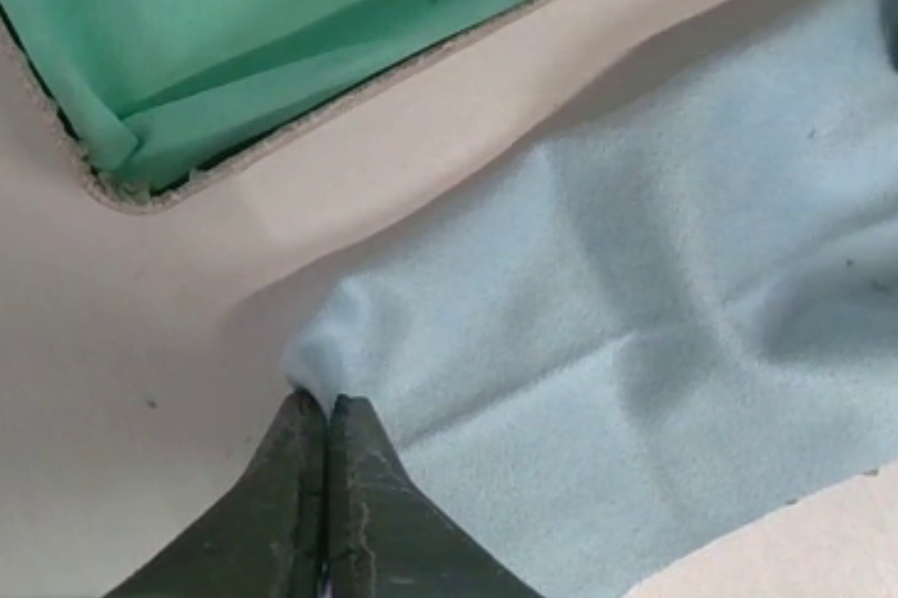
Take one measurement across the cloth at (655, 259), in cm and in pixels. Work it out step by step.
Actual size ≈ 6.8 cm
Edge pixels: (584, 119), (780, 505)
Size in the image = √((780 - 584)² + (505 - 119)²) = 433 px
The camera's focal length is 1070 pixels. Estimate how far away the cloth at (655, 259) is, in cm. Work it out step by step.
Depth = focal length · actual size / size in the image = 1070 · 6.8 / 433 = 16.8 cm
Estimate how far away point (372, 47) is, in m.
0.14
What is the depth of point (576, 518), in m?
0.16
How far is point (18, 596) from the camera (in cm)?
14.7
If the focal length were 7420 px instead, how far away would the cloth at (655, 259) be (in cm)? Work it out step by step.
Depth = focal length · actual size / size in the image = 7420 · 6.8 / 433 = 116.5 cm
